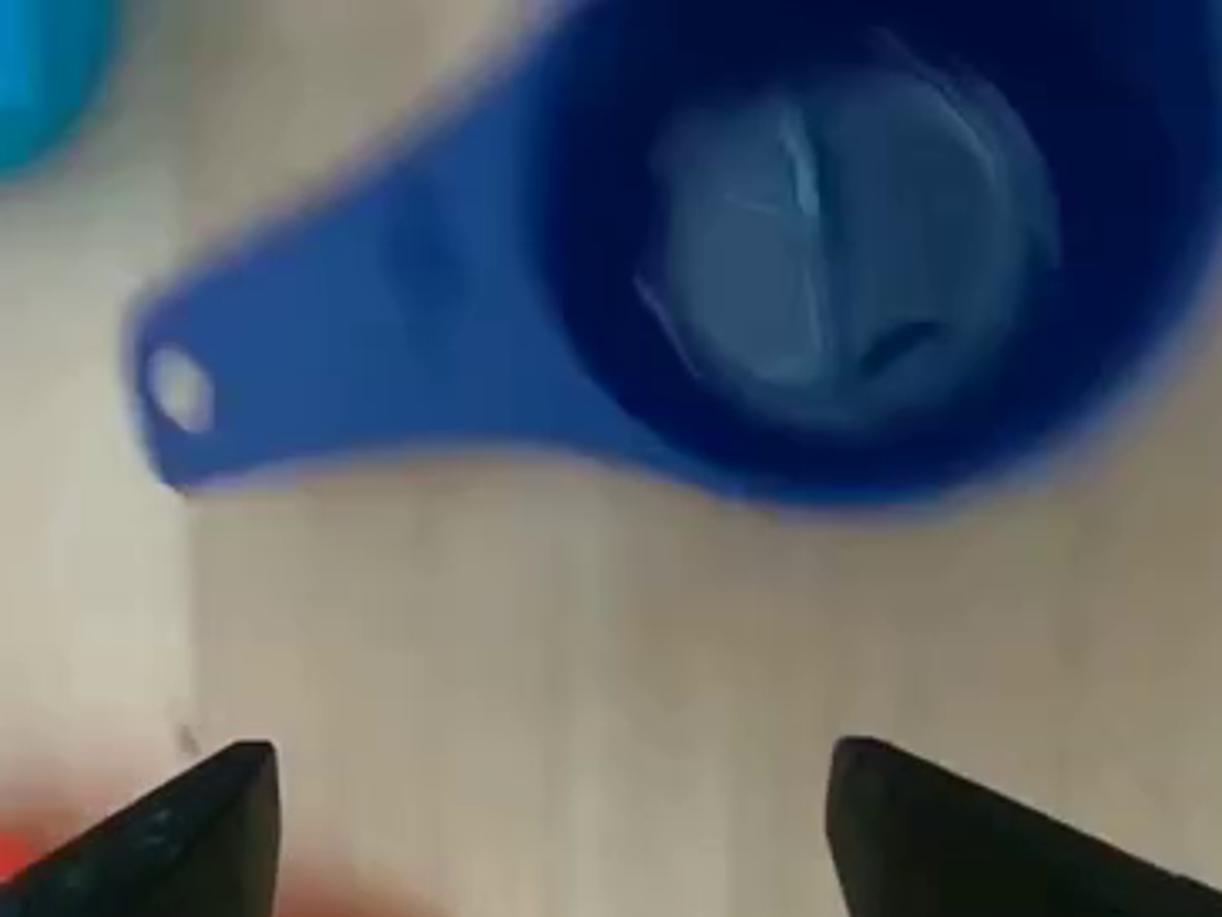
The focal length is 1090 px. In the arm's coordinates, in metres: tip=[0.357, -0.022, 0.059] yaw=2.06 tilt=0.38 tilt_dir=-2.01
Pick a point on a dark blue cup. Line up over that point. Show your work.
Dark blue cup: pixel (857, 250)
Spot straight below the gripper: (629, 717)
Gap right in the picture ≈ 0.034 m
Gap up in the picture ≈ 0.069 m
Picture right, in the arm's axes = (cos(yaw), sin(yaw)) = (cos(2.06), sin(2.06)) = (-0.470, 0.883)
Picture up, in the arm's axes = (-sin(yaw), cos(yaw)) = (-0.883, -0.470)
Move = gap right × picture right + gap up × picture up = 0.034 × (-0.470, 0.883) + 0.069 × (-0.883, -0.470) = (-0.077, -0.002) m
Target = tip + move = (0.357, -0.022) + (-0.077, -0.002) = (0.280, -0.024) m
Distance to move = √((-0.077)² + (-0.002)²) = 0.077 m
Lined up before the move (within 0.02 m)? 0.077 ≥ 0.02, so no
